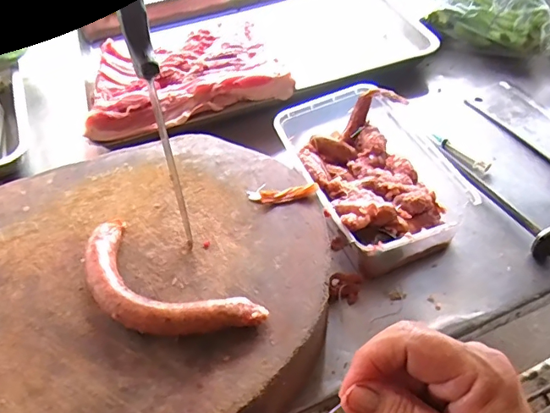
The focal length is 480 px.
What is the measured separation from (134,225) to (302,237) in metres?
0.183

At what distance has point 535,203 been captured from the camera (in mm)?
632

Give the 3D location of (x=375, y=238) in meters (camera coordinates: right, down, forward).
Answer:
(0.114, 0.036, 0.544)

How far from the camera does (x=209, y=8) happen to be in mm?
1027

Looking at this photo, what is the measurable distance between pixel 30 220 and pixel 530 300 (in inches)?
22.18

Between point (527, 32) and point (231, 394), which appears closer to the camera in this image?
point (231, 394)

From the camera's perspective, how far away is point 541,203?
0.628m

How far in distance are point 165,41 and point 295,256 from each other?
1.772 feet

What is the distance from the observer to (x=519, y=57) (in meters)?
0.797

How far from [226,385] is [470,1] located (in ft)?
2.429

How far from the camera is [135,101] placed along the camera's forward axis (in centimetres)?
67.3

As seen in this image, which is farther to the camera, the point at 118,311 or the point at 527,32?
the point at 527,32

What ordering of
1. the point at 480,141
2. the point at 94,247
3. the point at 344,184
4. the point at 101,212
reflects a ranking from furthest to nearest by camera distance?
the point at 480,141
the point at 344,184
the point at 101,212
the point at 94,247

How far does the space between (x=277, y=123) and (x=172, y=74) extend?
0.228 metres

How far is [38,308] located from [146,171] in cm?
20.4

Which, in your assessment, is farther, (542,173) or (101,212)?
(542,173)

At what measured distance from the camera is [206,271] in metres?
0.479

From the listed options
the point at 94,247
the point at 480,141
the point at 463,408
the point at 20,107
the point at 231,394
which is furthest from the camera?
the point at 20,107

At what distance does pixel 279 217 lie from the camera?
1.696 ft

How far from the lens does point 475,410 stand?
22.1 centimetres

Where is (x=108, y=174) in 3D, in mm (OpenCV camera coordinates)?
(-201, -38, 579)

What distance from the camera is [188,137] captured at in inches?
24.62

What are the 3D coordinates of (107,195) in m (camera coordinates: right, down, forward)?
(-0.195, -0.013, 0.556)
